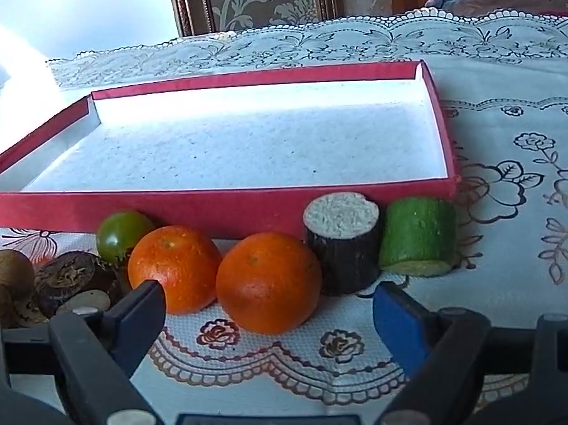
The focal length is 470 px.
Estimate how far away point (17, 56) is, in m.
0.896
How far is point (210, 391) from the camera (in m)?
0.163
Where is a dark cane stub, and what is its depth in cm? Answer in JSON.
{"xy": [342, 239], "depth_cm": 18.4}
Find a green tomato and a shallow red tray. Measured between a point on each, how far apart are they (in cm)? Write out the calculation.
Green tomato: at (123, 232), depth ≈ 22.4 cm
Shallow red tray: at (157, 210), depth ≈ 24.2 cm
Difference across the image ≈ 1.7 cm
Depth difference = 24.2 − 22.4 = 1.8 cm
Total distance = √(difference across the image² + depth difference²) = √(1.7² + 1.8²) = 2.5 cm
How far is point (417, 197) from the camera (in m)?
0.190
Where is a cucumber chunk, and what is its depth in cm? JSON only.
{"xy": [418, 236], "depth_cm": 18.2}
